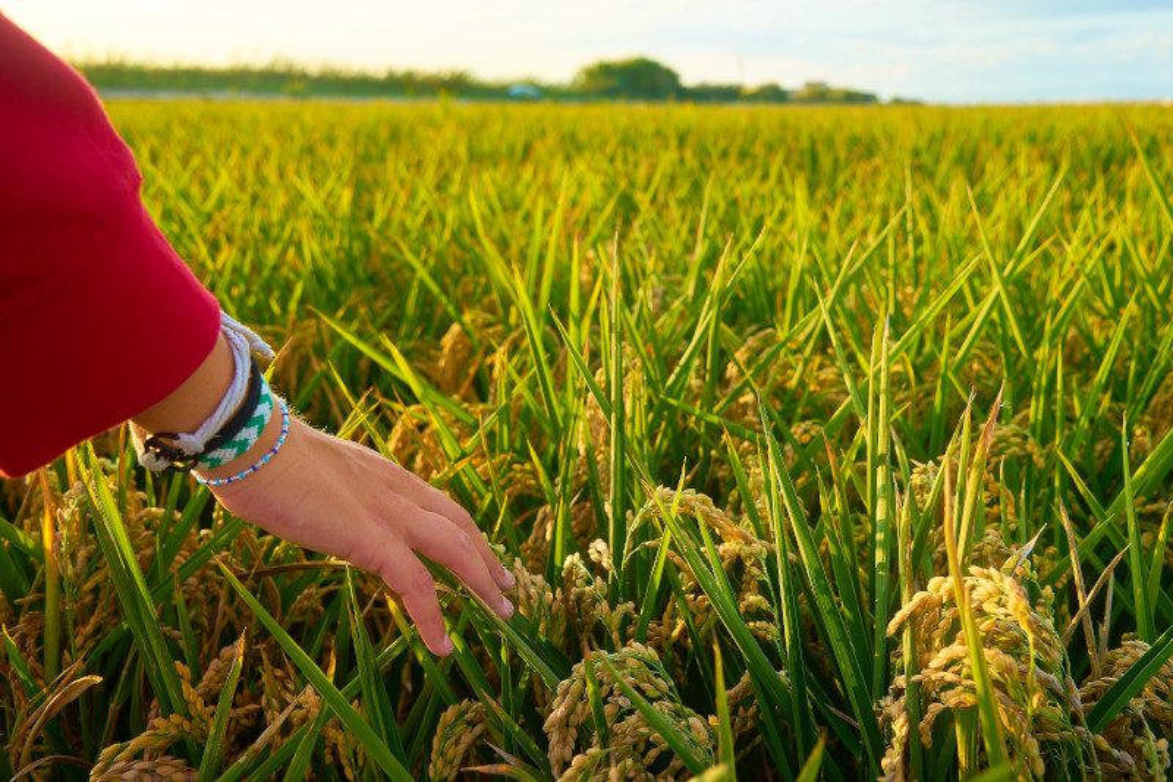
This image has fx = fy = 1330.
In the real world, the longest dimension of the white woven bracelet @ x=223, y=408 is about 0.075 m.
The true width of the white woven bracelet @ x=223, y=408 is 0.008 m.
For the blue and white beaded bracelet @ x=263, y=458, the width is 0.004 m.
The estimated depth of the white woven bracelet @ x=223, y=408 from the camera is 0.591 m.
